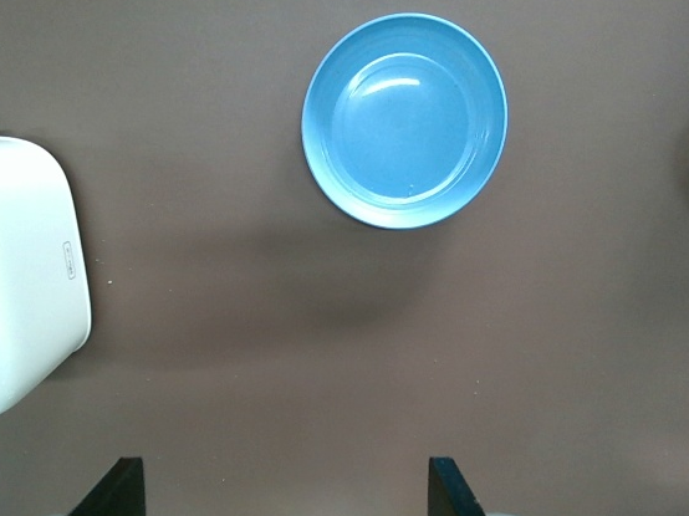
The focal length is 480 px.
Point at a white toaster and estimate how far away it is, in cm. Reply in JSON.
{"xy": [4, 301], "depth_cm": 37.4}
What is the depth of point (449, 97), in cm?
47.0
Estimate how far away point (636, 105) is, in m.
0.48
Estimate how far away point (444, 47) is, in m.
0.45
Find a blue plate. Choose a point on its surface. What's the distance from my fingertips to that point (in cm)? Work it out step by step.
Where the fingertips would meet: at (289, 467), depth: about 16.4 cm
Blue plate: at (404, 123), depth: about 47.9 cm
Forward = object depth - fingertip depth = 47.9 - 16.4 = 31.5 cm
Right of the fingertips: about 9.5 cm
Down from the fingertips: about -22.3 cm
Total distance = sqrt(forward^2 + right^2 + down^2) = sqrt(31.5^2 + 9.5^2 + (-22.3)^2) = 39.7 cm
